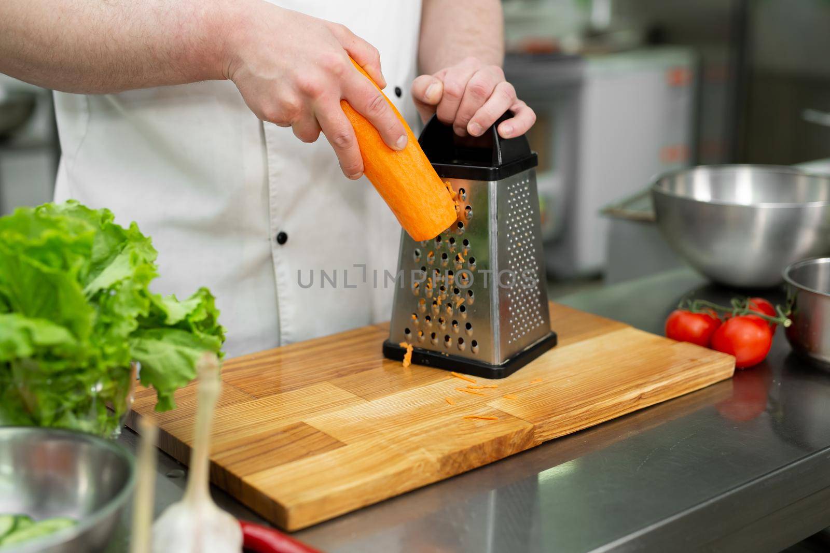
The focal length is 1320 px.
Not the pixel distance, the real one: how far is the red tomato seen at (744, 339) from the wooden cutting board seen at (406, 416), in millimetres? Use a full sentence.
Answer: The distance of the red tomato seen at (744, 339) from the wooden cutting board seen at (406, 416) is about 329mm.
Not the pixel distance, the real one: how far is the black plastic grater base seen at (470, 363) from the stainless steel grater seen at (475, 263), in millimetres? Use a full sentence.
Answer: The distance of the black plastic grater base seen at (470, 363) from the stainless steel grater seen at (475, 263) is about 85mm.
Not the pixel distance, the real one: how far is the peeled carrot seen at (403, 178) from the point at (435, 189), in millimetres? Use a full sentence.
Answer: The distance of the peeled carrot seen at (403, 178) from the point at (435, 189) is about 32mm.
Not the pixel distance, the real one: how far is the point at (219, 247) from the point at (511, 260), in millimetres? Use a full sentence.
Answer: The distance of the point at (219, 247) from the point at (511, 260) is about 290mm.
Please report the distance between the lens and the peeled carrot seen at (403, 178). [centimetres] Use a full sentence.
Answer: The z-distance from the camera to the peeled carrot seen at (403, 178) is 106.5cm.
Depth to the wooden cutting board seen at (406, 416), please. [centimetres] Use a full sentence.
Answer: Relative to the camera, the wooden cutting board seen at (406, 416) sits at a depth of 101.7cm.
